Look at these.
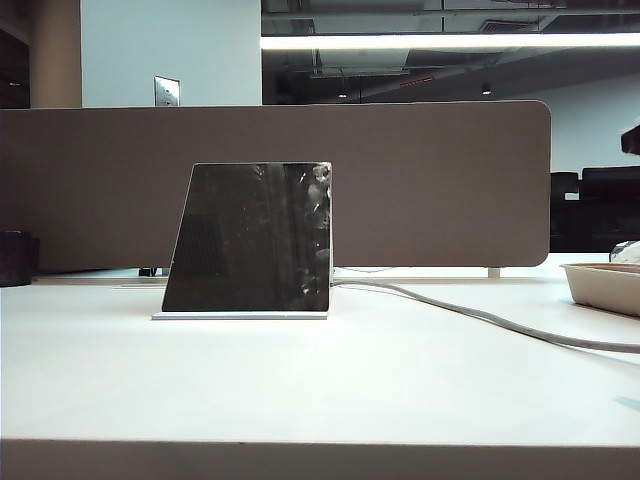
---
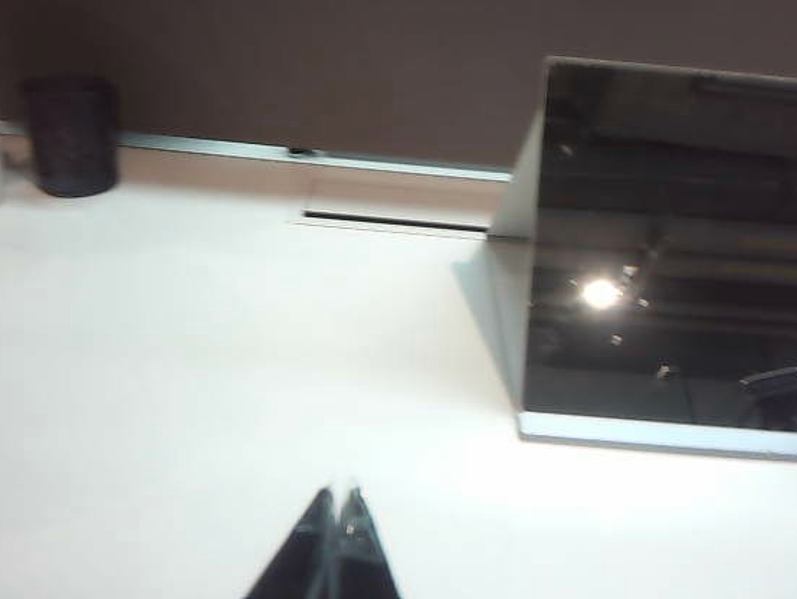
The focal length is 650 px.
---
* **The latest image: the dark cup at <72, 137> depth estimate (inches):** 23
